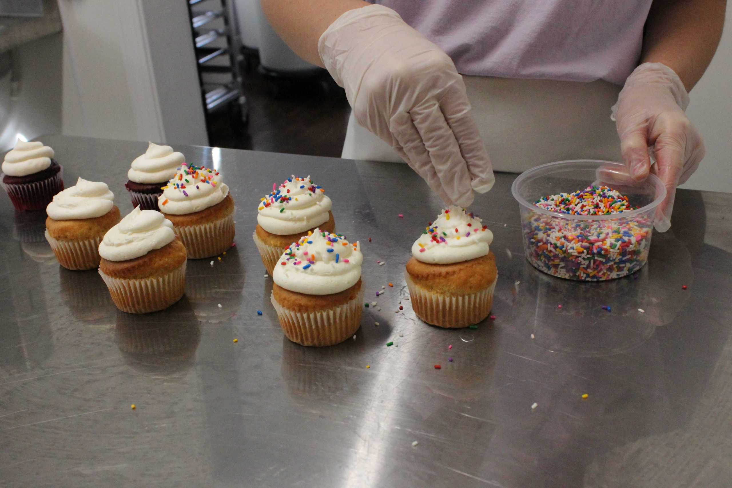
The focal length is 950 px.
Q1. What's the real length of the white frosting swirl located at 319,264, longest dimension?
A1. In real life, the white frosting swirl located at 319,264 is about 6.6 cm long.

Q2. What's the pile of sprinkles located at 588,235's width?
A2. The real-world width of the pile of sprinkles located at 588,235 is close to 9.8 cm.

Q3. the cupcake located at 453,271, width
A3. The width across the cupcake located at 453,271 works out to 6.7 cm.

